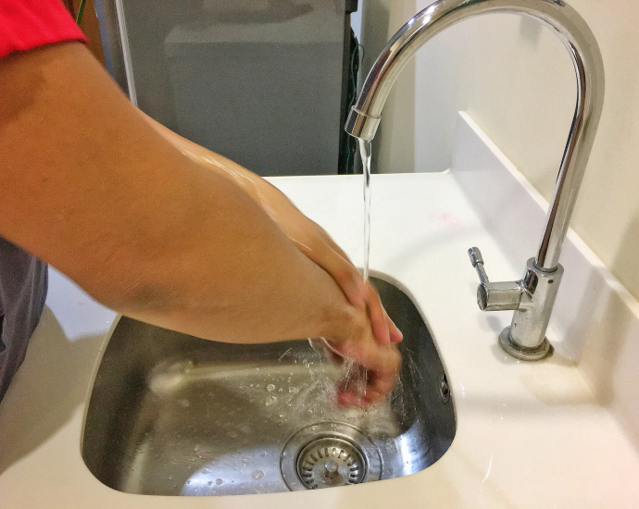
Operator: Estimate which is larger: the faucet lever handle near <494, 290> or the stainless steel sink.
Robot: the stainless steel sink
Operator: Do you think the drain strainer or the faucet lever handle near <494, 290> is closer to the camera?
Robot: the faucet lever handle
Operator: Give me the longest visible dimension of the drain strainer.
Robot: around 4.2 inches
